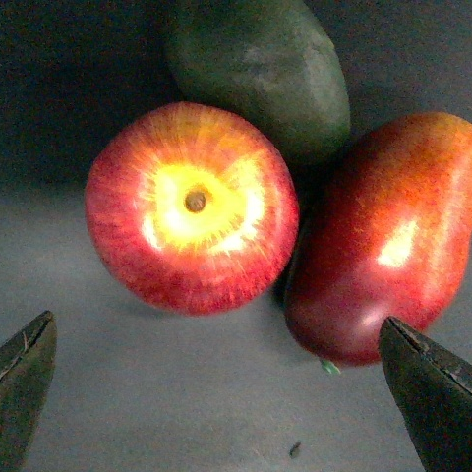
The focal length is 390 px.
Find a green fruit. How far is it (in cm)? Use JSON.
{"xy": [258, 70], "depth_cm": 13.7}
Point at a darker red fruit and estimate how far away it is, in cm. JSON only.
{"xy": [387, 237], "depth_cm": 14.2}
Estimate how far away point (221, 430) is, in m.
0.195
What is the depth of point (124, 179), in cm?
11.7
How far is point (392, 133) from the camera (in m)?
0.160
